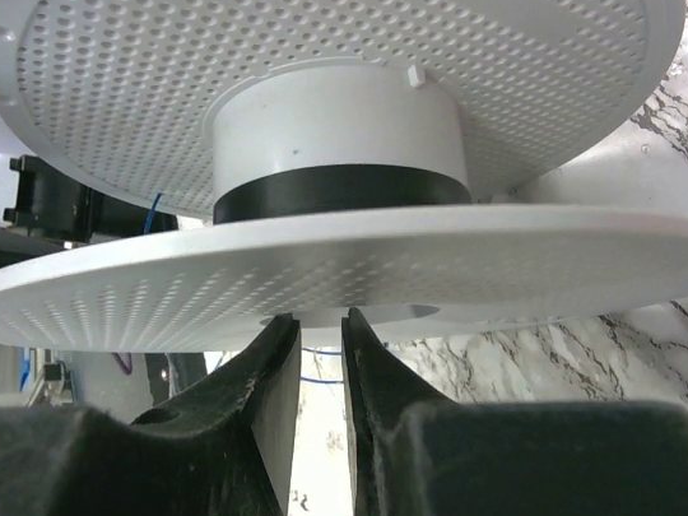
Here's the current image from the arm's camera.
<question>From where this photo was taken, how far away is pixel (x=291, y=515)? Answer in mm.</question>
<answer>333 mm</answer>
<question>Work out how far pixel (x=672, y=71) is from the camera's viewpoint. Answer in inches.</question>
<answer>7.2 in</answer>
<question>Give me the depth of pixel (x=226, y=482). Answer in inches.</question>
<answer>2.9 in</answer>
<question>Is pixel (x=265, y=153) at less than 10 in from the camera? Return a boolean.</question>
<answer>true</answer>
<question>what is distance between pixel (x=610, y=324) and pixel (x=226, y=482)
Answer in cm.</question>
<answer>16.9 cm</answer>
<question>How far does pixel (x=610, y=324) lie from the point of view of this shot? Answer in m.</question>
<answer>0.192 m</answer>
